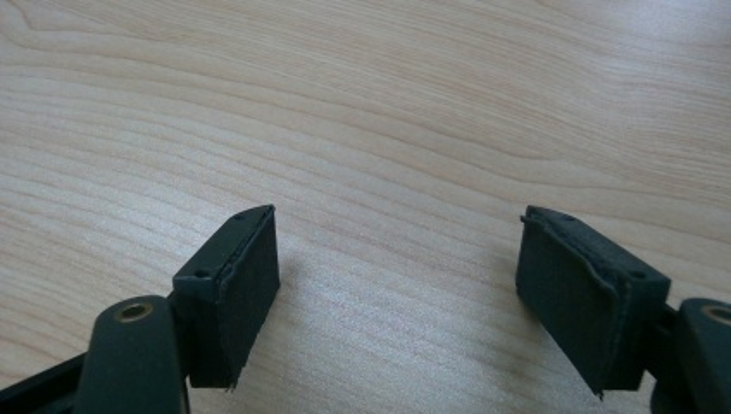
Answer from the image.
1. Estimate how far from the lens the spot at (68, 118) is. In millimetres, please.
That's 136 mm.
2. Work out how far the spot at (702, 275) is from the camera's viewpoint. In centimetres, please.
Estimated at 10.5 cm.
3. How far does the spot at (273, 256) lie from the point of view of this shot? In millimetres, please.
Roughly 87 mm from the viewpoint.
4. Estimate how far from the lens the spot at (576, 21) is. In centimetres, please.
Roughly 16.2 cm.
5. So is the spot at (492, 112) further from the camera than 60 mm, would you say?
yes
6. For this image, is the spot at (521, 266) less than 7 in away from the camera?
yes
